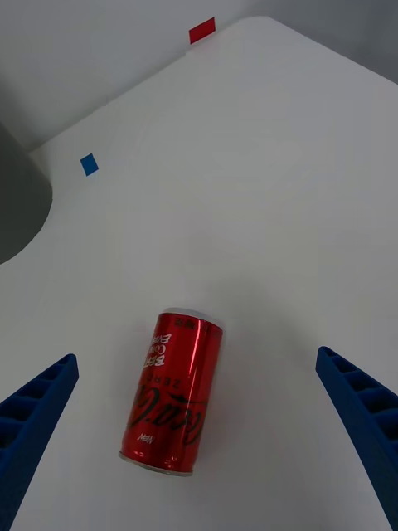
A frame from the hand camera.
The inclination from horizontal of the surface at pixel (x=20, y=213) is 85°.
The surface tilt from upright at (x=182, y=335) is 76°.
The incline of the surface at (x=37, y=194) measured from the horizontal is 86°.
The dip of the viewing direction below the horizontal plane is 58°.
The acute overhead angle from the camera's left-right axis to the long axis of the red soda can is 83°.
